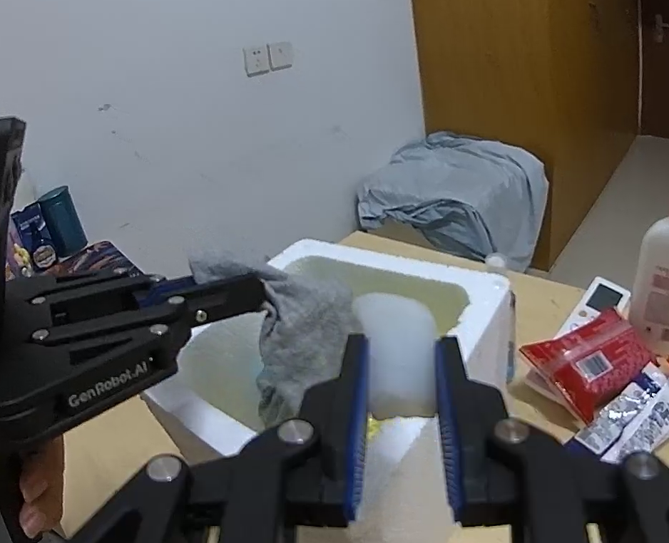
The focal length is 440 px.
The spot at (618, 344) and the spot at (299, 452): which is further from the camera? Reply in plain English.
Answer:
Looks like the spot at (618, 344).
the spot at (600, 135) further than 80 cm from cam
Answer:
yep
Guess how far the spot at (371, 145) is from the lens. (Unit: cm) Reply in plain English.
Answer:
It's 162 cm away.
